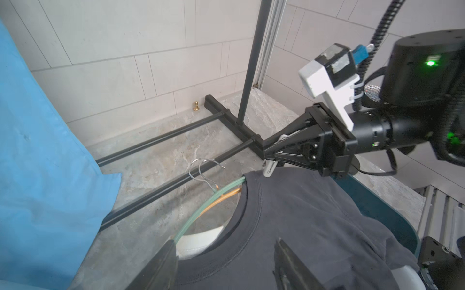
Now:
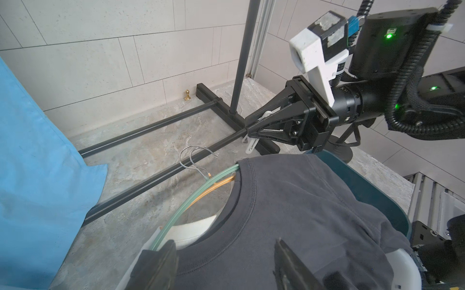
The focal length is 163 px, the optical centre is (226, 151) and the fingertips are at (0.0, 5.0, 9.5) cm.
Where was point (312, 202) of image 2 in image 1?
[316, 216]
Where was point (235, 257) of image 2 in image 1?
[241, 268]
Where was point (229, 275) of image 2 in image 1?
[235, 285]
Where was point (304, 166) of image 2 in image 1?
[308, 179]
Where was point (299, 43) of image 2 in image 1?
[305, 72]
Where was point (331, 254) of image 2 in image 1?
[336, 268]
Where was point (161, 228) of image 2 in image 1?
[172, 238]
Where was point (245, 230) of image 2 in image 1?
[250, 242]
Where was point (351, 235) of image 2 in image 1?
[356, 250]
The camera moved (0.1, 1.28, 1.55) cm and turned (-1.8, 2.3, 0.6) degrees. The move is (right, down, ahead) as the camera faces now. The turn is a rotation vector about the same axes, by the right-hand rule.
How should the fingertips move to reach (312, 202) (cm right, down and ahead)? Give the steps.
In image 1: (316, 216)
Lens distortion: small
Corrected for the turn = (316, 216) rotated by (1.8, -2.3, -0.6) degrees = (307, 208)
Disparity in y = 208 - 202 = 6 px, too small to triangulate
Depth by eye ≈ 25.1 cm
Right of the camera ≈ 13.3 cm
Down from the camera ≈ 7.3 cm
From the fingertips = (right, down, depth) - fingertips = (13.3, 7.3, 25.1) - (0.0, 5.0, 9.5) = (13.3, 2.3, 15.6) cm
If I closed now, would that point be between the fingertips? no
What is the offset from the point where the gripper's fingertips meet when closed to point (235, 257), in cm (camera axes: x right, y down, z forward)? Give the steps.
In image 1: (241, 268)
Lens distortion: small
Corrected for the turn = (241, 268) rotated by (1.8, -2.3, -0.6) degrees = (235, 260)
Disparity in y = 260 - 257 = 3 px, too small to triangulate
Depth by eye ≈ 19.4 cm
Right of the camera ≈ 1.1 cm
Down from the camera ≈ 11.8 cm
From the fingertips = (right, down, depth) - fingertips = (1.1, 11.8, 19.4) - (0.0, 5.0, 9.5) = (1.1, 6.8, 9.9) cm
If I closed now, would that point be between the fingertips? no
